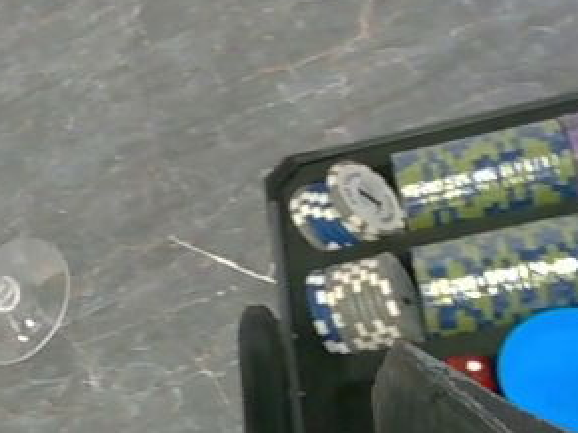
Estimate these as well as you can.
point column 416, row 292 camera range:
0.336 m
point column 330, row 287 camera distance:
0.338 m
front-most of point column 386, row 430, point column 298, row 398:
point column 386, row 430
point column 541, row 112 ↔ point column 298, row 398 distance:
0.171 m
